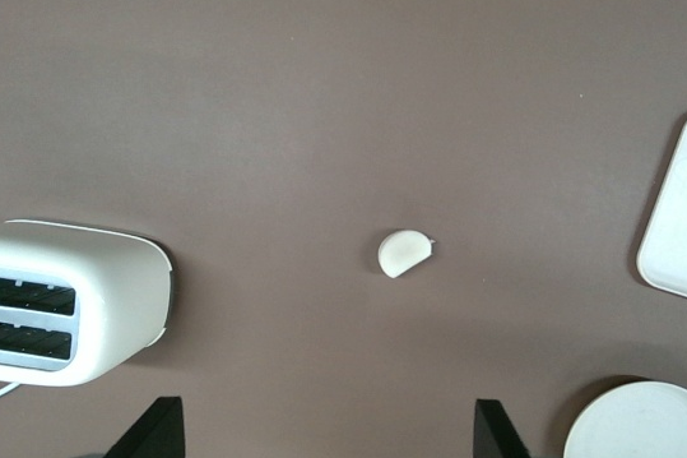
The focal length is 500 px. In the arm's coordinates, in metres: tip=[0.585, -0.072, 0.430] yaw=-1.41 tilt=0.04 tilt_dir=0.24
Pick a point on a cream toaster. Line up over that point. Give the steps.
Cream toaster: pixel (43, 302)
Where the gripper would land: (353, 275)
Error right in the image: about -0.295 m
Error up in the image: about -0.005 m
Image right, in the arm's axes = (cos(yaw), sin(yaw)) = (cos(-1.41), sin(-1.41)) = (0.160, -0.987)
Image up, in the arm's axes = (-sin(yaw), cos(yaw)) = (0.987, 0.160)
Move = error right * image right + error up * image up = -0.295 * (0.160, -0.987) + (-0.005) * (0.987, 0.160) = (-0.052, 0.290) m
Goal = tip + move = (0.585, -0.072) + (-0.052, 0.290) = (0.533, 0.218) m
Distance to move = sqrt((-0.052)^2 + 0.290^2) = 0.295 m
Already lined up (within 0.02 m)? 0.295 >= 0.02, so no
